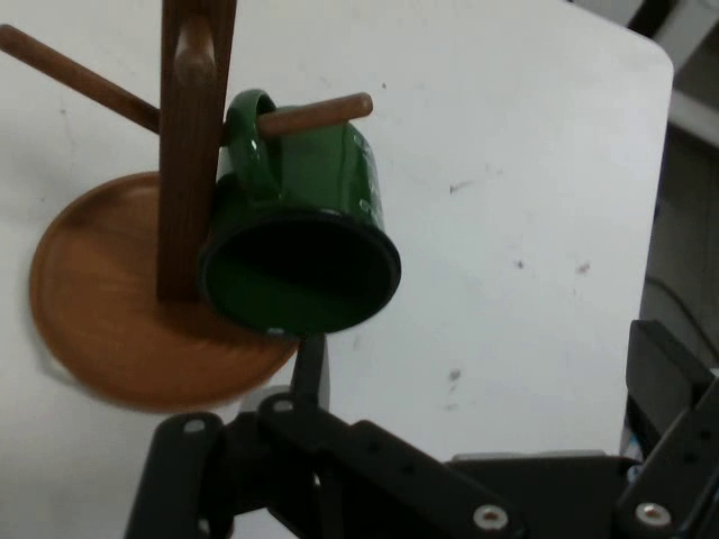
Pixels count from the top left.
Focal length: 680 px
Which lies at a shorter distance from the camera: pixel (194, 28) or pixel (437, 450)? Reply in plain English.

That's pixel (194, 28).

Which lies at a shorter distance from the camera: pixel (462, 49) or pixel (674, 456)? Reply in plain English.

That's pixel (674, 456).

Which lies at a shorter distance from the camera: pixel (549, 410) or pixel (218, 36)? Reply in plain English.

That's pixel (218, 36).

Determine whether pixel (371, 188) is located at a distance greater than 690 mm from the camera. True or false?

false

